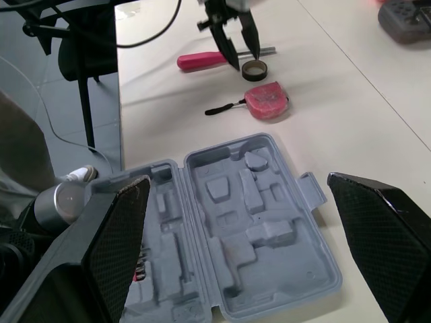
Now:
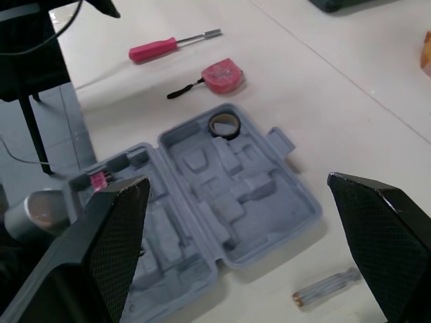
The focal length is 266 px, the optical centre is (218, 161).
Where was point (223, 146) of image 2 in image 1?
[249, 180]
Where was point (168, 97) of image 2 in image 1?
[206, 113]
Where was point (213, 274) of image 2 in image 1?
[207, 321]
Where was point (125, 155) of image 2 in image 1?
[150, 168]
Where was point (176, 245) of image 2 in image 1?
[176, 278]
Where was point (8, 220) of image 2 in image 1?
[37, 204]
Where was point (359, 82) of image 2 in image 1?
[421, 133]
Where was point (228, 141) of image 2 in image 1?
[256, 175]
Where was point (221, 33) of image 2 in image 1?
[275, 52]
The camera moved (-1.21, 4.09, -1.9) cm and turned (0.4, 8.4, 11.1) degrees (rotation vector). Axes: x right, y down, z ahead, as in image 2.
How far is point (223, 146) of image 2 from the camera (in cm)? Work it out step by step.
Match in image 1: (249, 180)
Lens distortion: small
Without the rotation = (249, 180) rotated by (-0.4, -8.4, -11.1) degrees = (213, 179)
Shift in y = 179 - 146 = 33 px
Pixels from centre = 179 - 161 = 18 px
Depth = (focal length · move down - pixels from centre · move ahead) / shift = (266 · 4.09 - 18 · (-1.9)) / 33 = (1087.94 - (-34.2)) / 33 = 1122.14 / 33 = 34.0 cm
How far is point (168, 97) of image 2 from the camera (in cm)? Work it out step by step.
Match in image 1: (206, 113)
Lens distortion: small
Without the rotation = (206, 113) rotated by (-0.4, -8.4, -11.1) degrees = (158, 121)
Shift in y = 121 - 97 = 24 px
Pixels from centre = 121 - 161 = -40 px
Depth = (focal length · move down - pixels from centre · move ahead) / shift = (266 · 4.09 - (-40) · (-1.9)) / 24 = (1087.94 - 76) / 24 = 1011.94 / 24 = 42.2 cm
